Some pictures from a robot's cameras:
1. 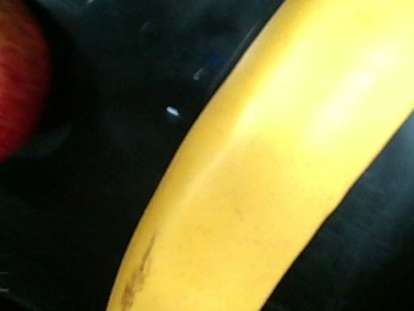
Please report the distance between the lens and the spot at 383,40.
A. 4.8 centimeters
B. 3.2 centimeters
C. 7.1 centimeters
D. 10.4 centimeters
D. 10.4 centimeters
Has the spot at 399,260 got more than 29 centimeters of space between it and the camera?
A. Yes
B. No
B. No
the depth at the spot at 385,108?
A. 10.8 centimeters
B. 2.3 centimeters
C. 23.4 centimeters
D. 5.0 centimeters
A. 10.8 centimeters
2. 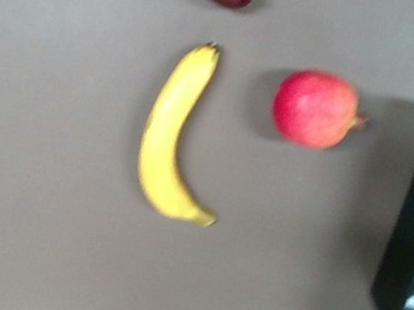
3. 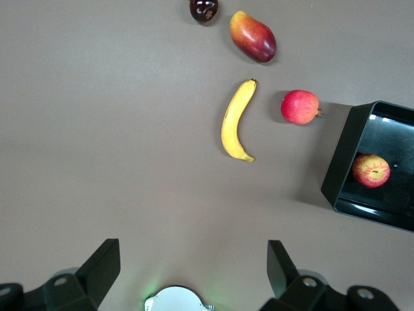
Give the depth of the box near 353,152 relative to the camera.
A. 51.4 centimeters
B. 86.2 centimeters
A. 51.4 centimeters
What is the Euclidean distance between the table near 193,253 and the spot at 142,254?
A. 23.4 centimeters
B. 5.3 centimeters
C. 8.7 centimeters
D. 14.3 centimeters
D. 14.3 centimeters
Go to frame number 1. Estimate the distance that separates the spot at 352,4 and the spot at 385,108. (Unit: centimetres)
2.1 centimeters
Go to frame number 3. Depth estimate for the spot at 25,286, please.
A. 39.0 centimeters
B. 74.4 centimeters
B. 74.4 centimeters
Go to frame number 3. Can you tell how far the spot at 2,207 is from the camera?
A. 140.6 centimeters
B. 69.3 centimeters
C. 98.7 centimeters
B. 69.3 centimeters
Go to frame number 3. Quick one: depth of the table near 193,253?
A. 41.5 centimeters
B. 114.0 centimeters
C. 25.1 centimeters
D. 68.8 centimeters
D. 68.8 centimeters
